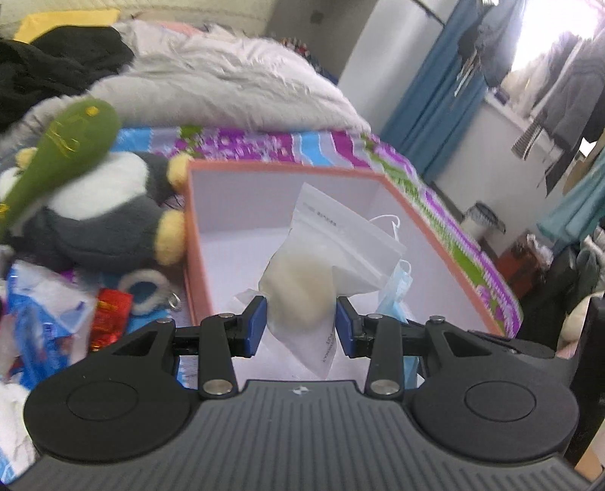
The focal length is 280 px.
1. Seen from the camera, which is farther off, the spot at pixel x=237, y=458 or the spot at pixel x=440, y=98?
It would be the spot at pixel x=440, y=98.
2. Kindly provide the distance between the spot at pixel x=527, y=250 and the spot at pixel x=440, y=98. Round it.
Straight line: 1.30 meters.
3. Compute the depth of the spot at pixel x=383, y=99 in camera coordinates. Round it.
Maybe 1.97 meters.
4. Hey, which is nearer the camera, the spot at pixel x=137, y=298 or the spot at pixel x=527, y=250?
It looks like the spot at pixel x=137, y=298 is nearer.
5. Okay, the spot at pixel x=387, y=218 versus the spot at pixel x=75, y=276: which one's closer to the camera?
The spot at pixel x=75, y=276 is nearer.
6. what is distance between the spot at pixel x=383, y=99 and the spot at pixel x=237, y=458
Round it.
2.32 meters or so.
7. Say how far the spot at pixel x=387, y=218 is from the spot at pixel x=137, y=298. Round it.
My estimate is 0.37 meters.
